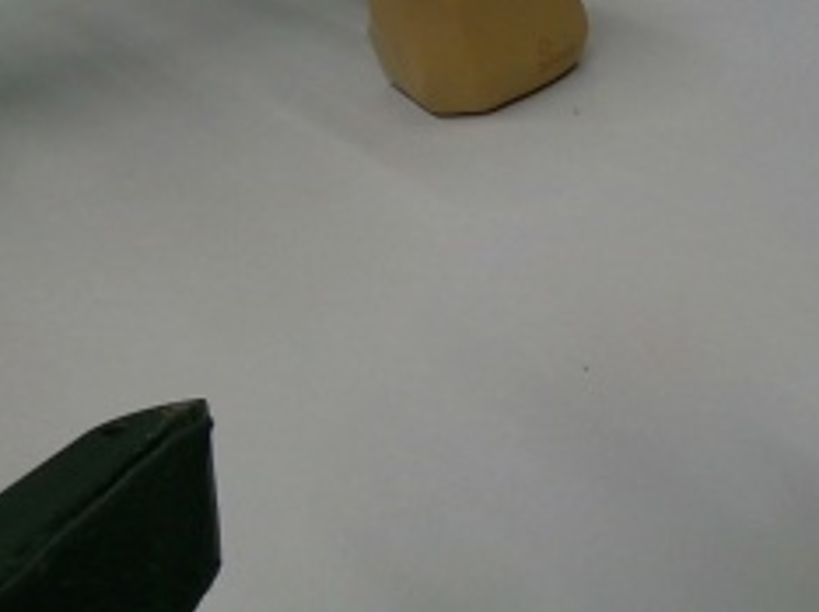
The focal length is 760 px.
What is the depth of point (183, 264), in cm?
25.6
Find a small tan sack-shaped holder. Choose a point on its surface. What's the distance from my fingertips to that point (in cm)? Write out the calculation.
Where the fingertips would meet: at (569, 411), depth ≈ 11.2 cm
Small tan sack-shaped holder: at (477, 8), depth ≈ 26.4 cm
Forward = object depth - fingertip depth = 26.4 - 11.2 = 15.2 cm
Right of the fingertips ≈ -2.0 cm
Down from the fingertips ≈ -13.1 cm
Straight-line distance = √(forward² + right² + down²) = √(15.2² + (-2.0)² + (-13.1)²) = 20.2 cm
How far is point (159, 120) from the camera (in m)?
0.325
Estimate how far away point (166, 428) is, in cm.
8.1
